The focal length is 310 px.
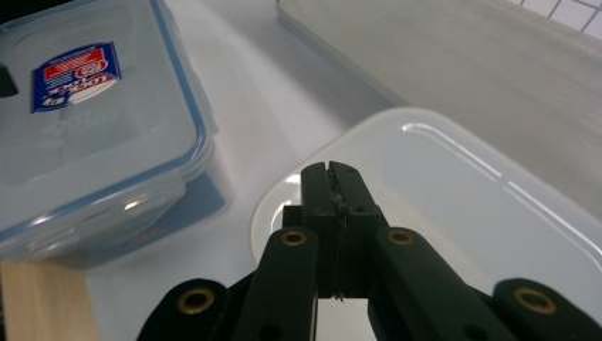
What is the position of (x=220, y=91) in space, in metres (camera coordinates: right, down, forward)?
(-0.069, -0.068, 0.265)

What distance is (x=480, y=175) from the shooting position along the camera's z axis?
19.5 cm

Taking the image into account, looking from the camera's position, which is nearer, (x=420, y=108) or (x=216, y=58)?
(x=420, y=108)

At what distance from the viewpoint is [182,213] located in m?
0.18

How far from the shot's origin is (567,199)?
0.564ft

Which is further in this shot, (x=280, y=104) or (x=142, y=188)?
(x=280, y=104)

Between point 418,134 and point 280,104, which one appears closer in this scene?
point 418,134

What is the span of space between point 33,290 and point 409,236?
0.26m

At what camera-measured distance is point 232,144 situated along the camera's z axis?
234 mm

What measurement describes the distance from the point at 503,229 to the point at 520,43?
156mm

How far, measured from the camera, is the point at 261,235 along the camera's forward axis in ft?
0.61

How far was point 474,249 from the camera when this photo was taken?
0.580 ft

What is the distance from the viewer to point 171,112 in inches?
6.31

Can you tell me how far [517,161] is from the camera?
187mm

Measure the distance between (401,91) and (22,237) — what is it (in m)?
0.23

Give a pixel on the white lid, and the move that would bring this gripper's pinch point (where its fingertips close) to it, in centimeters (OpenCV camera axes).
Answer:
(455, 206), offset (8.7, 1.6, 7.9)

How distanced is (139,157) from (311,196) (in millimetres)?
101

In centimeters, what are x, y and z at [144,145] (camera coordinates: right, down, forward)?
(-7.6, -1.2, 15.0)
